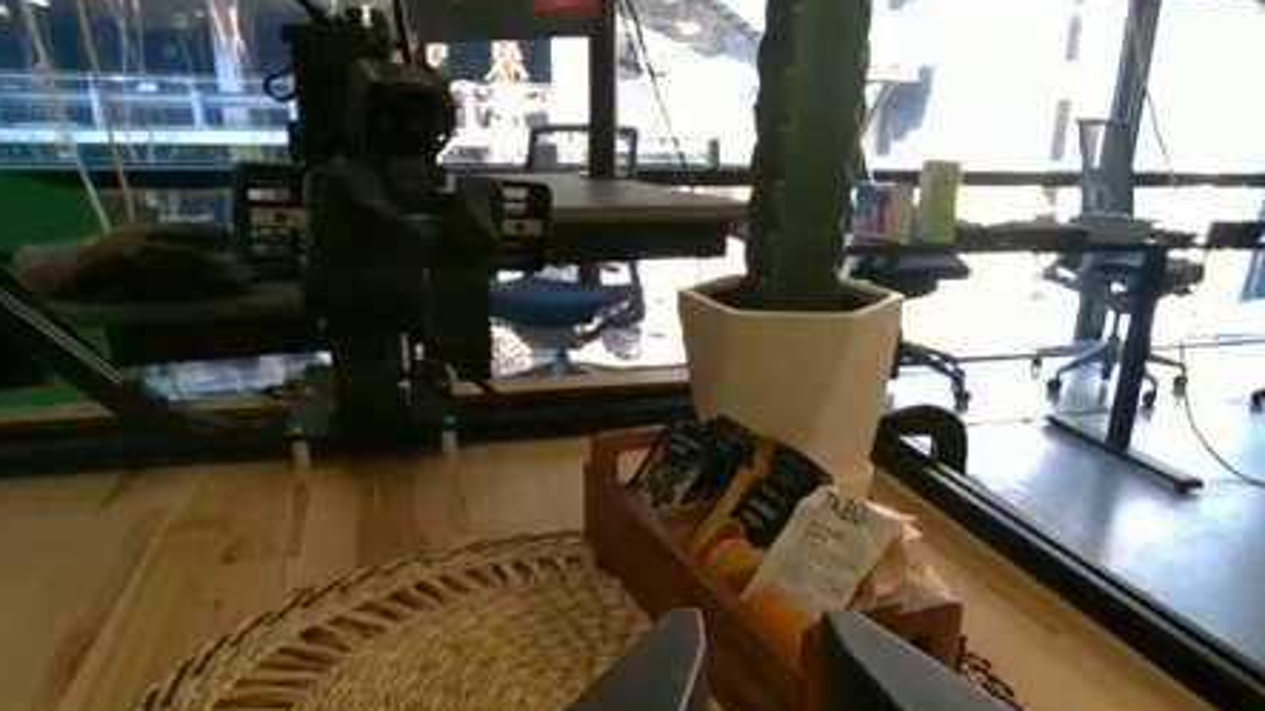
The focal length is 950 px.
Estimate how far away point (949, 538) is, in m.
0.579
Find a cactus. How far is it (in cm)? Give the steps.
Location: (812, 129)
Edge pixels: (759, 136), (858, 142)
Span in pixels = sqrt((858 - 759)^2 + (142 - 136)^2) = 99 px
Physical span ≈ 6.1 cm
Depth = focal length * physical span / span in pixels = 950 * 6.1 / 99 = 58.5 cm
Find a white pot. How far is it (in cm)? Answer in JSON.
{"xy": [789, 358], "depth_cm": 56.2}
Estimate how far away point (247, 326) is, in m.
0.856
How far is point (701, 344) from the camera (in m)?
0.579
